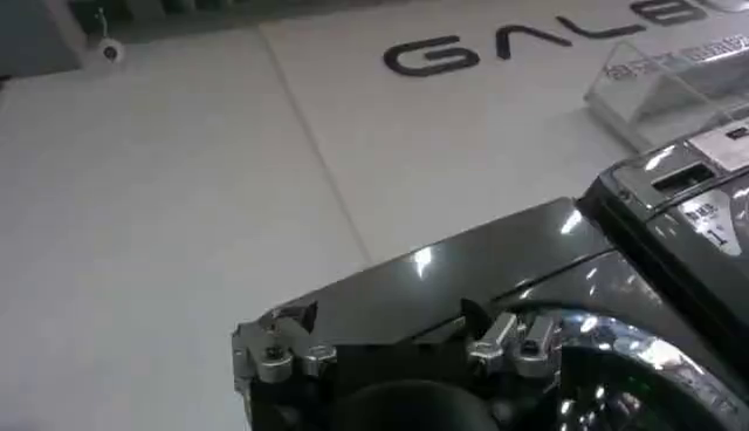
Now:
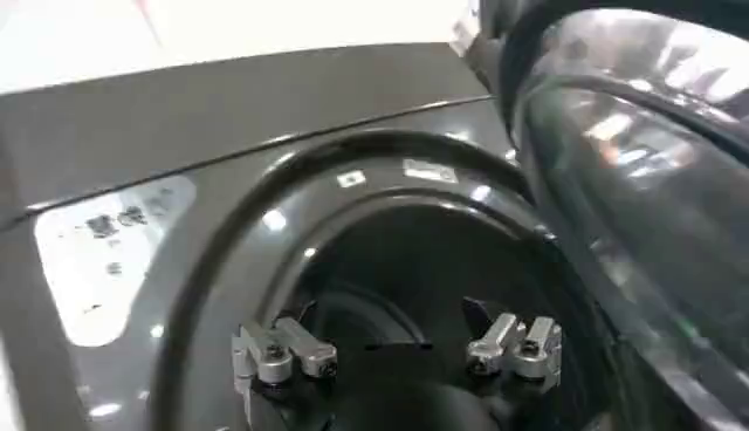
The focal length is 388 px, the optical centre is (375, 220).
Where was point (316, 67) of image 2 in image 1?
[459, 251]
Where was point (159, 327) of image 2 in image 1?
out of view
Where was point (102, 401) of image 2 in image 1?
out of view
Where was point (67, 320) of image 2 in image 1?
out of view
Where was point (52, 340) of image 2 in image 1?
out of view
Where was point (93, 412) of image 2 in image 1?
out of view
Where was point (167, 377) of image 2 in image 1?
out of view
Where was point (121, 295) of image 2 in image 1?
out of view
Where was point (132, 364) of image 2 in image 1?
out of view
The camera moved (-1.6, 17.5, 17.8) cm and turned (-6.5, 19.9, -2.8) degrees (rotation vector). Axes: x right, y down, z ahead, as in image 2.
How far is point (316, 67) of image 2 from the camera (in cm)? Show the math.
In image 1: (459, 251)
Lens distortion: small
Corrected for the turn = (459, 251) rotated by (6.5, -19.9, 2.8) degrees = (322, 207)
Shift in y = 207 − 67 = 140 px
Pixels from centre = 207 − 220 = -13 px
Depth = (focal length × move down − pixels from centre × move ahead) ÷ shift = (388 × 17.5 − (-13) × 17.8) ÷ 140 = (6790 − (-231.4)) ÷ 140 = 7021.4 ÷ 140 = 50.2 cm
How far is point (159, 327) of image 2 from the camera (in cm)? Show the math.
In image 1: out of view, so can't triangulate
Depth ≈ 31.1 cm
